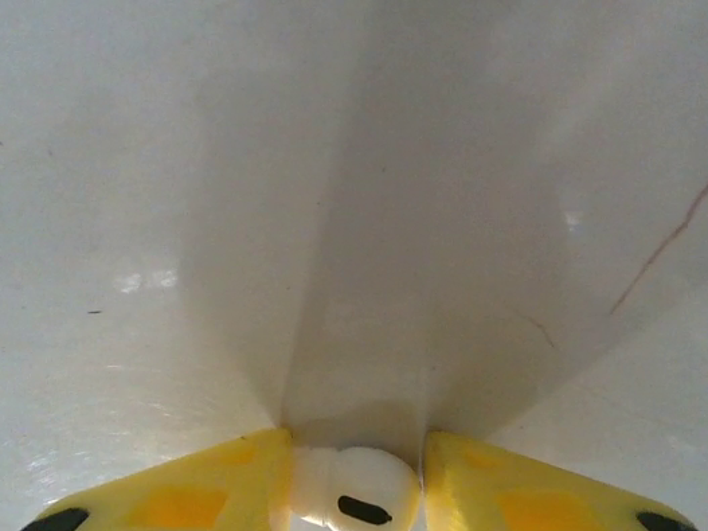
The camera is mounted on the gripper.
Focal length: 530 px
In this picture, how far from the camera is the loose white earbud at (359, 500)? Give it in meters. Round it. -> ~0.08 meters
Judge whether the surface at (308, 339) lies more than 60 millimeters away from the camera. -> Yes
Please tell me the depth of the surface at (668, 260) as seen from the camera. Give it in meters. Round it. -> ~0.07 meters
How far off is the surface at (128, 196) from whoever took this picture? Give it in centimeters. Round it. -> ~7 centimeters
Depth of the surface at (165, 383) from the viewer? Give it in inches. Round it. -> ~3 inches
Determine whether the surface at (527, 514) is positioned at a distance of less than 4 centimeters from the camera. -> No
